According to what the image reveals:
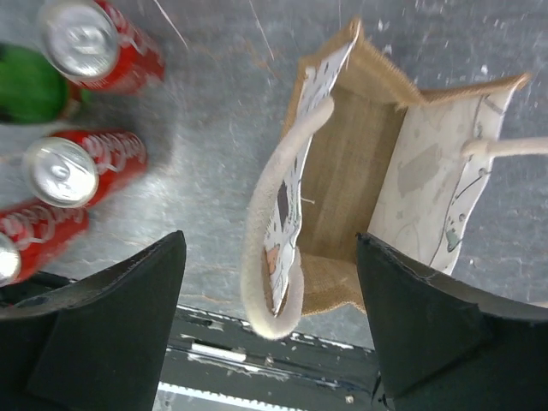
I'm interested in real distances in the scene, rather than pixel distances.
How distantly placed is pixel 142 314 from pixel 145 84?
0.851ft

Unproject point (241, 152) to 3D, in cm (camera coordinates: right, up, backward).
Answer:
(-3.5, 5.9, -37.1)

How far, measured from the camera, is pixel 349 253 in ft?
1.324

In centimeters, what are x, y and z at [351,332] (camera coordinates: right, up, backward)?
(10.1, -16.4, -43.4)

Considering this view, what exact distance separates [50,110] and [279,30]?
0.232 meters

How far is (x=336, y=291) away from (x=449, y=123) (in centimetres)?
17.1

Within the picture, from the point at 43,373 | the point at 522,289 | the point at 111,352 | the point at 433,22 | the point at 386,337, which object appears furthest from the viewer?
the point at 522,289

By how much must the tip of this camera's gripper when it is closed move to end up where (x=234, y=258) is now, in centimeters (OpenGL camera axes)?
(-4.6, -4.5, -25.1)

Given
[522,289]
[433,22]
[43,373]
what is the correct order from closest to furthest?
[43,373] → [433,22] → [522,289]

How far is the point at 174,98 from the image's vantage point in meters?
0.353

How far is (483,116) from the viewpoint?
23.8cm

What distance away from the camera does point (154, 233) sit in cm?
38.8

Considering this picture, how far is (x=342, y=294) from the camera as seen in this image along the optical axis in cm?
25.7

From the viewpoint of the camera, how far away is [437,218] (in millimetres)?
278

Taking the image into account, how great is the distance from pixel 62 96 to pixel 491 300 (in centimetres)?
35.6

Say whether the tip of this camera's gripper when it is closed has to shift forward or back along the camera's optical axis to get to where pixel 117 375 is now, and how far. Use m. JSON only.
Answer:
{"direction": "back", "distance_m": 0.064}

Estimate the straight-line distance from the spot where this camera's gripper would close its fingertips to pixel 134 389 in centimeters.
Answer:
7.5

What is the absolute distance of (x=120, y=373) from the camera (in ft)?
0.286

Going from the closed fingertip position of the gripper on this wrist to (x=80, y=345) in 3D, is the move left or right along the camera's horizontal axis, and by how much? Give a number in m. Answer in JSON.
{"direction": "left", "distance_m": 0.038}

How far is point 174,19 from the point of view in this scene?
1.098 ft

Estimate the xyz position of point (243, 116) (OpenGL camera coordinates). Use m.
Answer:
(-0.033, 0.098, -0.361)

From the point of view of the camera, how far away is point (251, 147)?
370 mm

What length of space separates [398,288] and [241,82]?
11.97 inches

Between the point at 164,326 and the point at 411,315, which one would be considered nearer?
the point at 411,315

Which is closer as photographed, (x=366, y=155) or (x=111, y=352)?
(x=111, y=352)

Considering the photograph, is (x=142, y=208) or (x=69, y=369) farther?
(x=142, y=208)

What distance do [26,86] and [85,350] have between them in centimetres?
27.6
